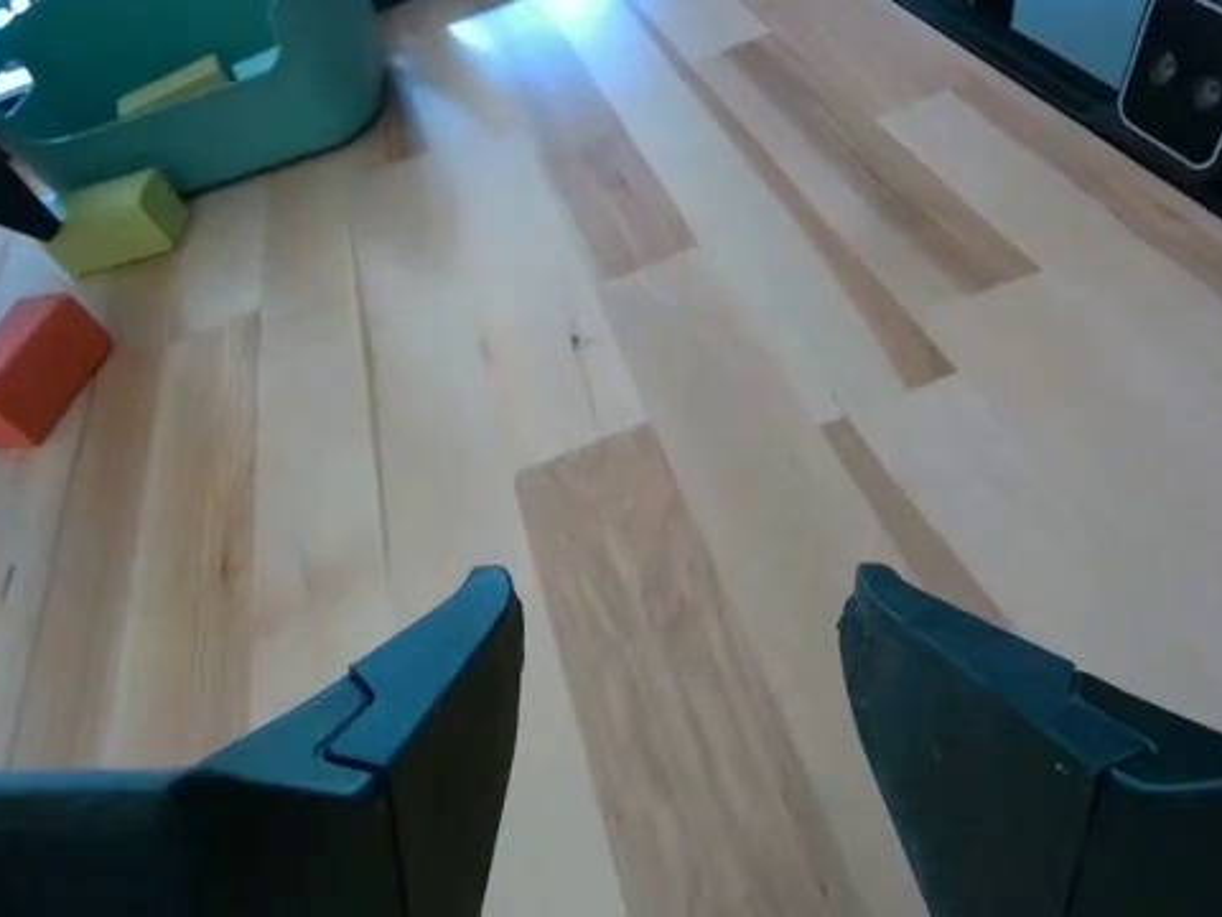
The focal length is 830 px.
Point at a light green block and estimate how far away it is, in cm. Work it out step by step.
Pixel: (128, 212)
Edge pixels: (52, 240), (182, 204)
Size in pixels = √((182 - 52)² + (240 - 204)²) = 135 px
Actual size ≈ 6.3 cm
Depth = focal length · actual size / size in pixels = 830 · 6.3 / 135 = 38.7 cm
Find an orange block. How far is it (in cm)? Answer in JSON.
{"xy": [11, 390], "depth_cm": 32.5}
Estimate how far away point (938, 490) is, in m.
0.22
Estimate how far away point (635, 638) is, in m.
0.21
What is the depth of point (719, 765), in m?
0.19
